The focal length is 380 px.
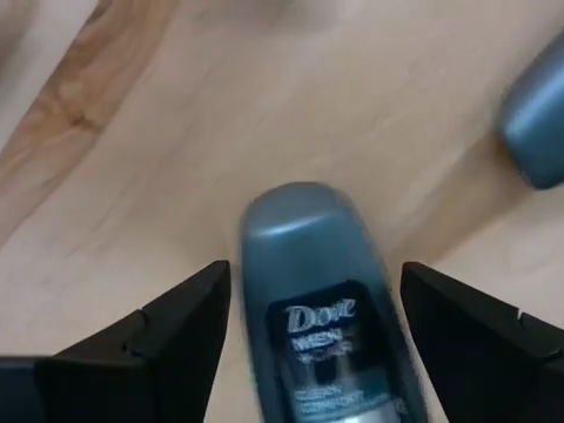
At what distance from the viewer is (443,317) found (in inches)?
3.15

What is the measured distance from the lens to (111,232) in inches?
4.03

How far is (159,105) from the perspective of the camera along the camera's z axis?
0.300 ft

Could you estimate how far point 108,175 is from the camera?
0.10m

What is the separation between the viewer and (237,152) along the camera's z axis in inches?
3.92

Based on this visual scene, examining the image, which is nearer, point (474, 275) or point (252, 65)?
point (252, 65)

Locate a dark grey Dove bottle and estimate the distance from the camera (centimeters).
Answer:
[320,311], 9.1 centimeters

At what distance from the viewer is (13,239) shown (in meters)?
0.10

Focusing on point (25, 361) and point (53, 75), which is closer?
point (25, 361)

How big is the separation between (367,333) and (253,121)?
0.195 feet

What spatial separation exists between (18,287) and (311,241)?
3.24 inches

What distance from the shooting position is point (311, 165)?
0.10 metres

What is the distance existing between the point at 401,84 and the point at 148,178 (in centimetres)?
7.0

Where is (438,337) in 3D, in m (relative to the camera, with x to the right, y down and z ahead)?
(0.034, 0.027, 0.082)

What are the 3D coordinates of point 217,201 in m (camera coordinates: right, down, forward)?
(-0.018, -0.003, 0.104)

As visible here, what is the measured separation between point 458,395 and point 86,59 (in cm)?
10.7

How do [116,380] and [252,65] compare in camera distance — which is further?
[252,65]

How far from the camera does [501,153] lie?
11.4 cm
